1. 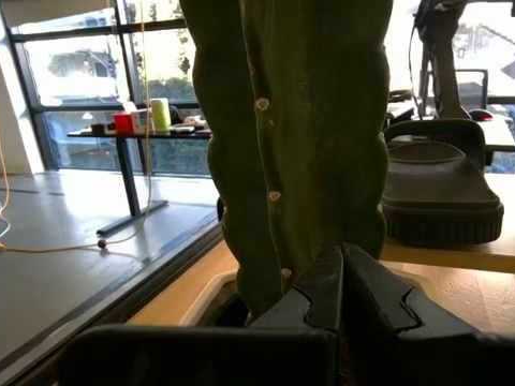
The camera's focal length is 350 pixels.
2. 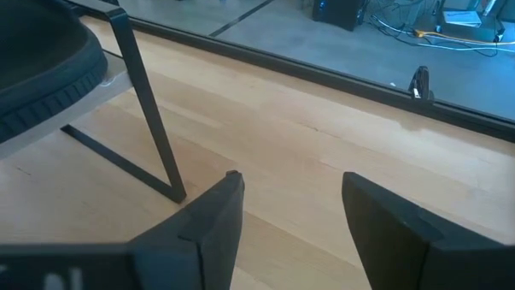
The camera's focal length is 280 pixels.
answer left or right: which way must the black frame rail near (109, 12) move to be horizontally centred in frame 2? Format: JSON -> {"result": "right"}
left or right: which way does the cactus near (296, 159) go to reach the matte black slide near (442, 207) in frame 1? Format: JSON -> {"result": "right"}
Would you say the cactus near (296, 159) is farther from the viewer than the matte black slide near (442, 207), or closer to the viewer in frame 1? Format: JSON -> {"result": "closer"}
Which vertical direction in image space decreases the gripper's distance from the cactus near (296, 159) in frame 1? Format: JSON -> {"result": "up"}
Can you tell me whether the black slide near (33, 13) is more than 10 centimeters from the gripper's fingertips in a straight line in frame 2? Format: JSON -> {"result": true}
